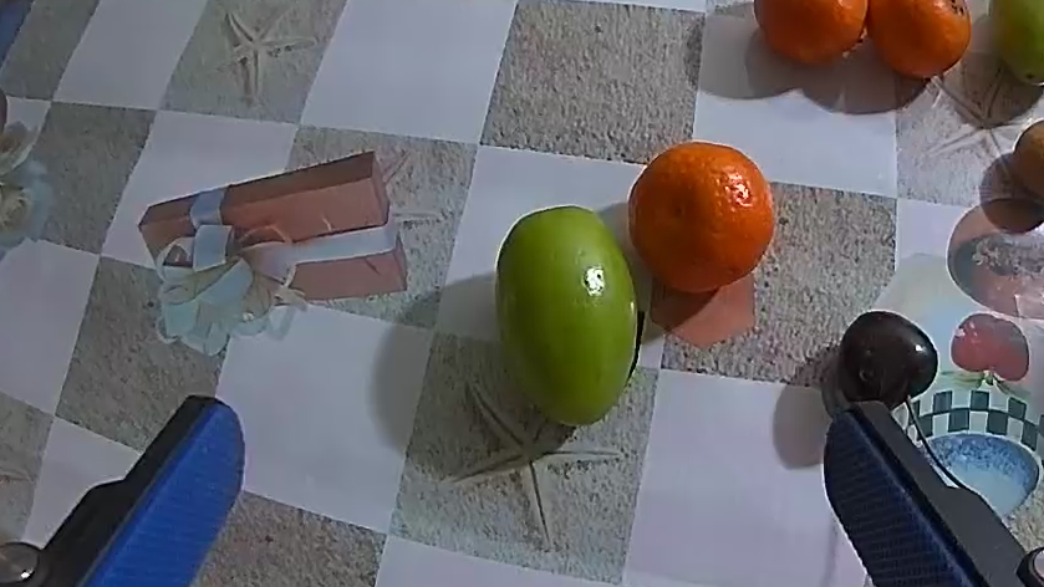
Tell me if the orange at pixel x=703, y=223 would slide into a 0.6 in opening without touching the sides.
no

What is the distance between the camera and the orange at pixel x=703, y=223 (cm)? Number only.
18.8

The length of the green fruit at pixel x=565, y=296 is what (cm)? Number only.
5.5

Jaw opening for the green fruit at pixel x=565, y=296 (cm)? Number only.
3.5

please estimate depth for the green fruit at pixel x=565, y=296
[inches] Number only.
7.2

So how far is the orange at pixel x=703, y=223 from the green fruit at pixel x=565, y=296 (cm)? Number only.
3.9

